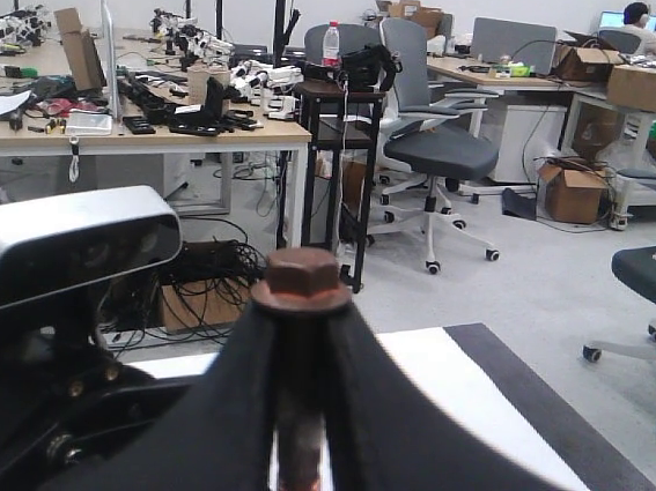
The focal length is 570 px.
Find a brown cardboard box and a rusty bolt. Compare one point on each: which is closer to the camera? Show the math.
Brown cardboard box: at (209, 305), depth ≈ 189.1 cm
Rusty bolt: at (302, 282), depth ≈ 10.1 cm
Comparison: 10.1 < 189.1
Closer to the camera: rusty bolt
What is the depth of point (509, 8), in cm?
461.5
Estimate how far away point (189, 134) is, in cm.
167.9
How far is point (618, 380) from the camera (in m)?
1.880
